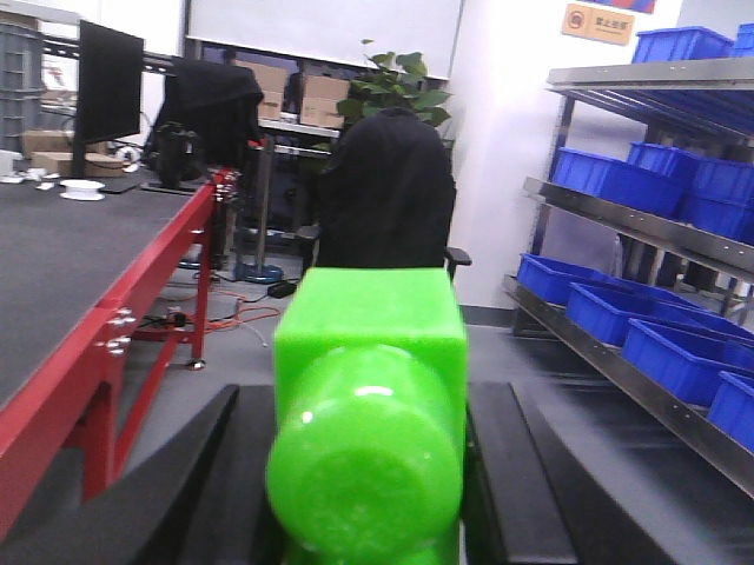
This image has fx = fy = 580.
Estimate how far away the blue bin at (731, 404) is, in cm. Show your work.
Physical size ≈ 17.5 cm
Edge pixels: (731, 372), (731, 436)
Apparent size = 436 - 372 = 64 px
Depth = focal length * physical size / apparent size = 580 * 17.5 / 64 = 158.6 cm
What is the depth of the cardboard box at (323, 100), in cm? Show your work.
Physical size ≈ 27.2 cm
Edge pixels: (320, 126), (327, 77)
Apparent size = sqrt((327 - 320)^2 + (126 - 77)^2) = 49 px
Depth = focal length * physical size / apparent size = 580 * 27.2 / 49 = 322.0 cm
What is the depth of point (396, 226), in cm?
230.4
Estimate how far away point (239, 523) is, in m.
0.08
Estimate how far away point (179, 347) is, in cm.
244.5
